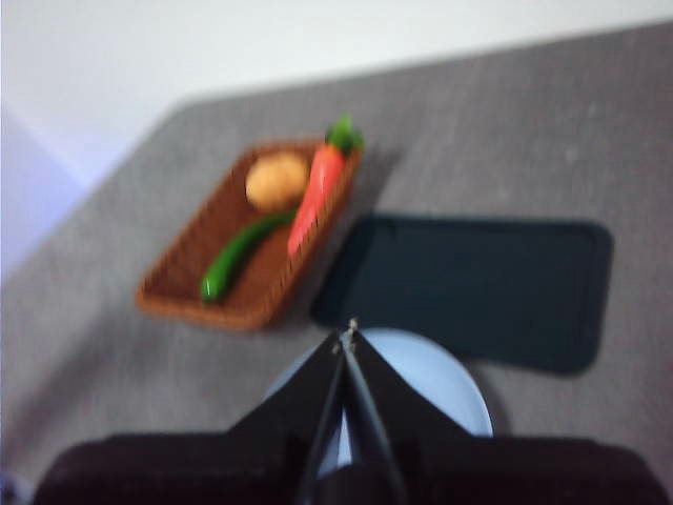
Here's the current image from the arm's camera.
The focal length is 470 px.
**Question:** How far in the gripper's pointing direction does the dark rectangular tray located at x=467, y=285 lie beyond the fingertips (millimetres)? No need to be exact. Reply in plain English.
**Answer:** 303 millimeters from the fingertips.

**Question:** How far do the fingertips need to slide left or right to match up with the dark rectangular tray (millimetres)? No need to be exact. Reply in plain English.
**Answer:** Something like 116 millimeters to the right.

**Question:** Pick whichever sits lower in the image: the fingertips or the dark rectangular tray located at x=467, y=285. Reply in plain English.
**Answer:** The fingertips are lower in the image.

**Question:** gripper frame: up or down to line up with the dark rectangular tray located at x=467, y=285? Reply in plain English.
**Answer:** Shift down.

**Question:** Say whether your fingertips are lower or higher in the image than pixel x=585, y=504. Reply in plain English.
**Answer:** In the image, the fingertips appear higher than pixel x=585, y=504.

